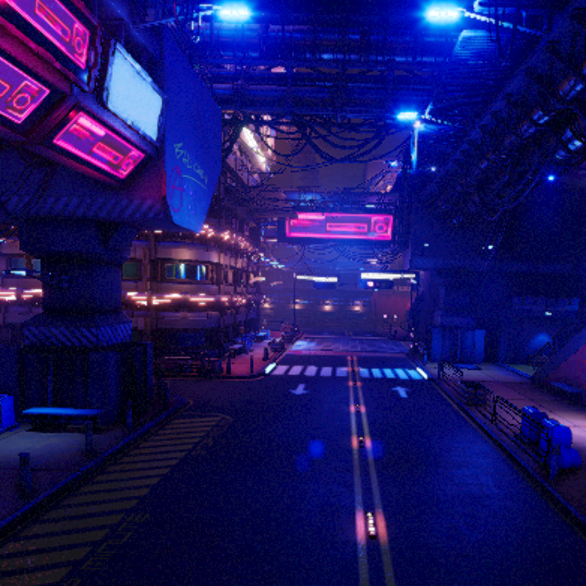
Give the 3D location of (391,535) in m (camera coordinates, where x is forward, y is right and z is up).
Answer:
(9.80, 2.18, -5.37)

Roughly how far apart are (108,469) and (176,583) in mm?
6507

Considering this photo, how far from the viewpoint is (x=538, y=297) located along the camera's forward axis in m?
35.2

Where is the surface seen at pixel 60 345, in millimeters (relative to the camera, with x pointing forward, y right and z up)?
(18623, -8473, -2097)

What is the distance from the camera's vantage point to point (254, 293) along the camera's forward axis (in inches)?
1840

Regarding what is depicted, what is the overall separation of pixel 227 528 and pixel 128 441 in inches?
276

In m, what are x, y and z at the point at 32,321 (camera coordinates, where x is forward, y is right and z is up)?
(18.77, -9.47, -1.22)

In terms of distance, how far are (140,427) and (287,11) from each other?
20.6 metres

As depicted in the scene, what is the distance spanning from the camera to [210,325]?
3532 cm

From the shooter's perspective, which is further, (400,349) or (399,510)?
(400,349)

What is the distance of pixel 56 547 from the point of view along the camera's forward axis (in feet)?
31.6

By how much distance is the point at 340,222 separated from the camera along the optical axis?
56.3 metres

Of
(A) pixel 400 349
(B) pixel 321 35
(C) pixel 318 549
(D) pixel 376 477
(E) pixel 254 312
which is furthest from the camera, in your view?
(E) pixel 254 312

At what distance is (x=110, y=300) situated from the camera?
65.8 ft

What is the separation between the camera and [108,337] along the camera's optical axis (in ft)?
63.4

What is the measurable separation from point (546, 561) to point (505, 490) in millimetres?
3561

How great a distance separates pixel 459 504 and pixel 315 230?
47.2 metres

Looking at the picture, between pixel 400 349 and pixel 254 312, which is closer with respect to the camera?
pixel 400 349

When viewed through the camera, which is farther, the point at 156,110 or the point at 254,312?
the point at 254,312

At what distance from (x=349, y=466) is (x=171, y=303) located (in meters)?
22.0

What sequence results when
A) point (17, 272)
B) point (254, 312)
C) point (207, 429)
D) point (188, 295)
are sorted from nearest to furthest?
point (17, 272), point (207, 429), point (188, 295), point (254, 312)

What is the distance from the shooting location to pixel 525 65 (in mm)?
14972

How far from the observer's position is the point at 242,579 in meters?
8.34
